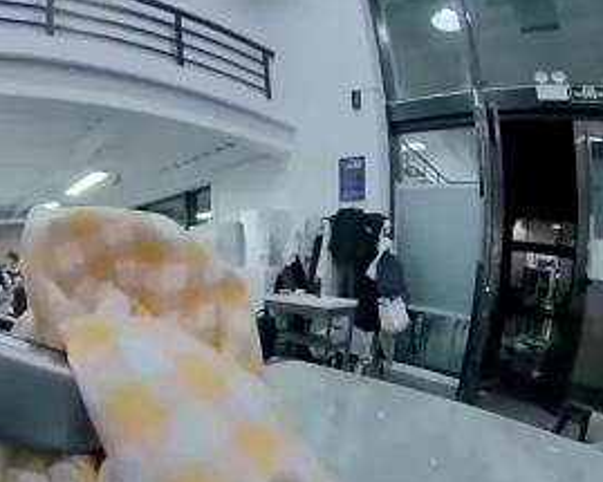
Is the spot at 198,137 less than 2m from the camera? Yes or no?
no

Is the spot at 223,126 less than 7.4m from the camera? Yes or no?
yes

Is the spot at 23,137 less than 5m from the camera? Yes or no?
yes

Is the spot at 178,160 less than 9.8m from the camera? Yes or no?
yes

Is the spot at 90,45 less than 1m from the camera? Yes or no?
no

